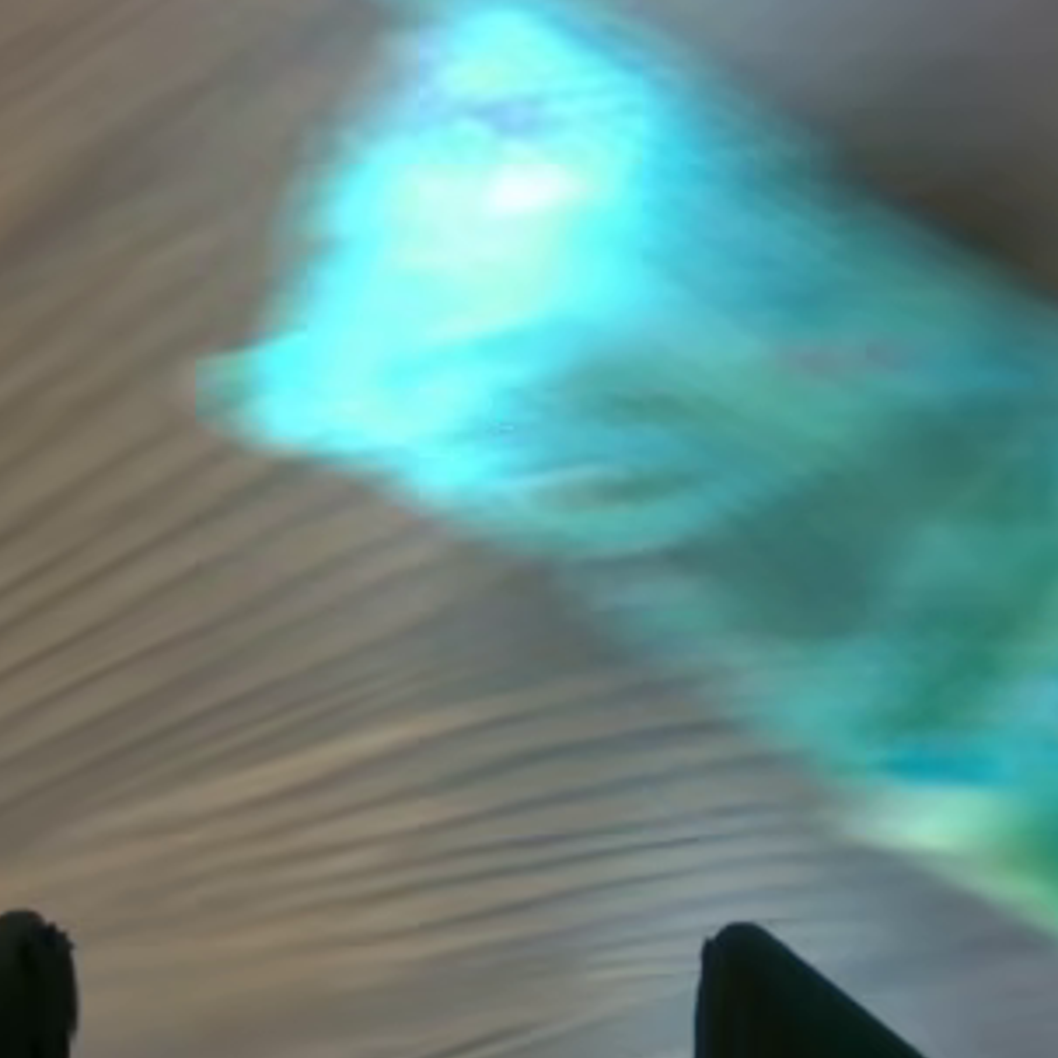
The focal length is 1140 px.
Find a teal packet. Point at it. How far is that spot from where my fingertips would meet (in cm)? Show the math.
Where the fingertips would meet: pixel (406, 981), depth ~ 9.5 cm
Teal packet: pixel (633, 347), depth ~ 18.1 cm
Forward = object depth - fingertip depth = 18.1 - 9.5 = 8.6 cm
Right of the fingertips ~ 3.6 cm
Down from the fingertips ~ -7.0 cm
Straight-line distance = sqrt(forward**2 + right**2 + down**2) = sqrt(8.6**2 + 3.6**2 + (-7.0)**2) = 11.7 cm
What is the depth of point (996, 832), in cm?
17.4
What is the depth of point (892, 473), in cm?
17.9
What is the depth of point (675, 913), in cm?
21.8
